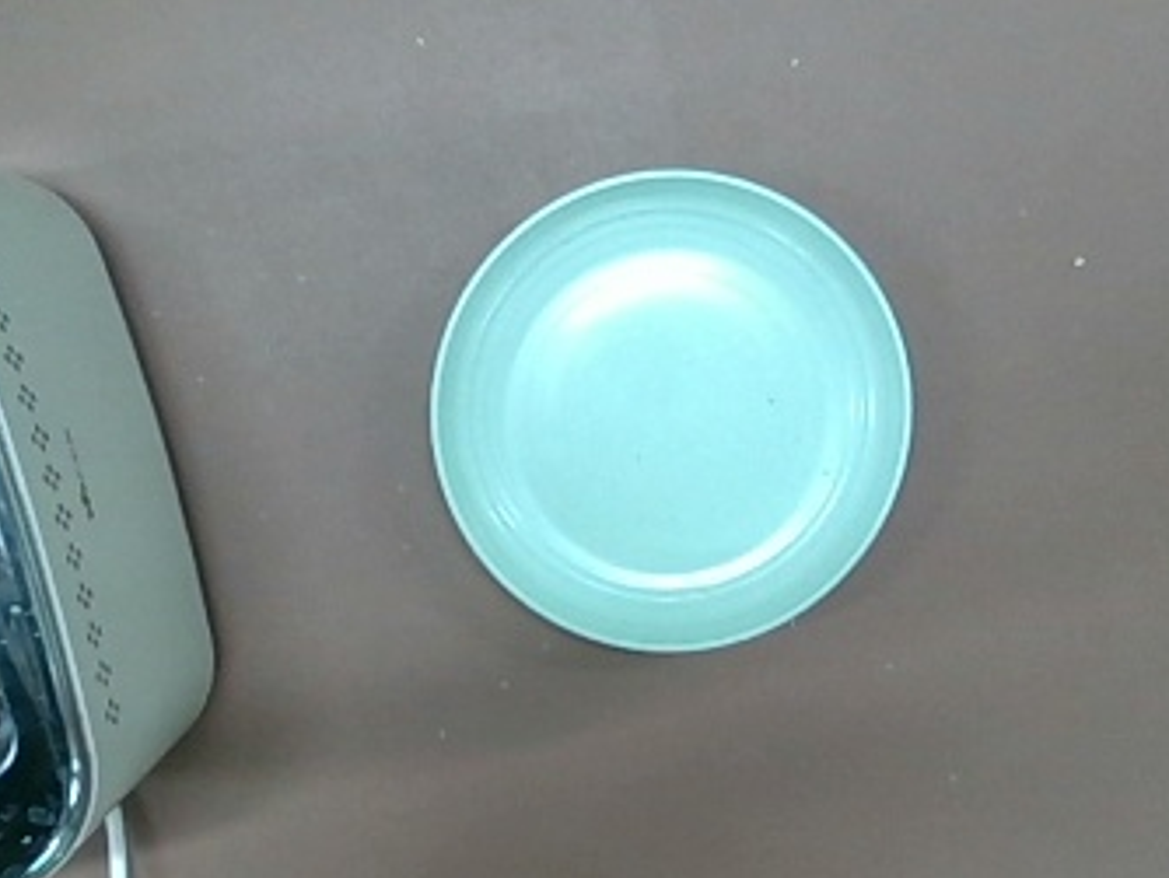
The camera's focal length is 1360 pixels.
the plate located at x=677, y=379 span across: 7.9 inches.
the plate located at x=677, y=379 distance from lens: 22.6 inches.
